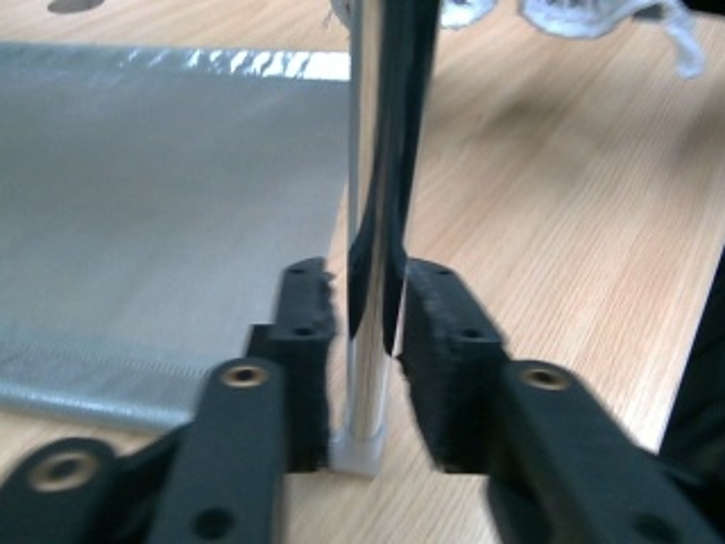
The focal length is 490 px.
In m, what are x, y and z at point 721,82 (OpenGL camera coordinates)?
(0.224, 0.119, -0.329)

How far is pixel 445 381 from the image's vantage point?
7.7 cm

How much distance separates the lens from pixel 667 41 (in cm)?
37.0

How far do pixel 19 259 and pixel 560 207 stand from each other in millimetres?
251

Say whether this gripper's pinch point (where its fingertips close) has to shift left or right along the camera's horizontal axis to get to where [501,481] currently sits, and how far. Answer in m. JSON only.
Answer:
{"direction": "right", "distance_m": 0.020}

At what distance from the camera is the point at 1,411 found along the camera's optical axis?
0.518 feet

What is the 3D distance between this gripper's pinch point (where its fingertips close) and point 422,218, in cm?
12.7

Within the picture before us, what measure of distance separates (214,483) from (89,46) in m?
0.407

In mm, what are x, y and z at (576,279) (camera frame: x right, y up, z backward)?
(87, -3, -210)

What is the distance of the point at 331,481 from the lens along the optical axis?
0.146m

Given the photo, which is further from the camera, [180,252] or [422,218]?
[422,218]

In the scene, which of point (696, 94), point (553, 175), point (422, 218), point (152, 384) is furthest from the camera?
point (696, 94)

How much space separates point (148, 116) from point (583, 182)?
0.813ft

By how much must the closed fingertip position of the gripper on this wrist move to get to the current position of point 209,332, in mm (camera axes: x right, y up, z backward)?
(-59, -17, -71)

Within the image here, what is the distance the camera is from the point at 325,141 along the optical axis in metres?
0.273

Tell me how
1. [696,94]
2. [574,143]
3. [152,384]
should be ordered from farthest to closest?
[696,94] → [574,143] → [152,384]

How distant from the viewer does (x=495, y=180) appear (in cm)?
25.4

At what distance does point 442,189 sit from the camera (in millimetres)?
248

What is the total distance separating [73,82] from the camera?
316mm

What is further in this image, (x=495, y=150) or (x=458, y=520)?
(x=495, y=150)

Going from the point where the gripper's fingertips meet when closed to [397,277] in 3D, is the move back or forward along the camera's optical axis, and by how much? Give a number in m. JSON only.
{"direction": "back", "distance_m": 0.020}

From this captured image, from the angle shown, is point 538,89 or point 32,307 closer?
point 32,307

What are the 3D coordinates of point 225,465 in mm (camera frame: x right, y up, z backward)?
(-15, -21, -53)

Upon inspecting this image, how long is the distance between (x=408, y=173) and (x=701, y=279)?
0.614ft

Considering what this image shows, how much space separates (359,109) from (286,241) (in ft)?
0.490

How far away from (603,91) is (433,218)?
0.555ft

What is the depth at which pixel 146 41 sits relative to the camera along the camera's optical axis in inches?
14.27
